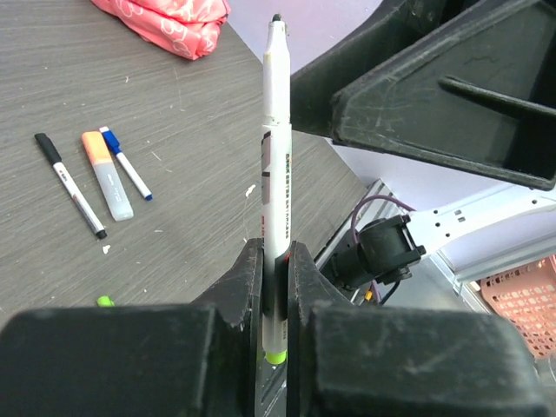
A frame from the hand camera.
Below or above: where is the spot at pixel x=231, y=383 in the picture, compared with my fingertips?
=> Below.
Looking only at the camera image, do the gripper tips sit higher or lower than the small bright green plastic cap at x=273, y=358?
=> Higher.
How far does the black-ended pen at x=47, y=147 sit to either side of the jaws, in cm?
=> left 26
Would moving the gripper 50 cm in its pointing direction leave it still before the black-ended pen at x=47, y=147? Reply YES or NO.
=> NO.
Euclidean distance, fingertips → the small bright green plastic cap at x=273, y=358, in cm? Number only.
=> 5
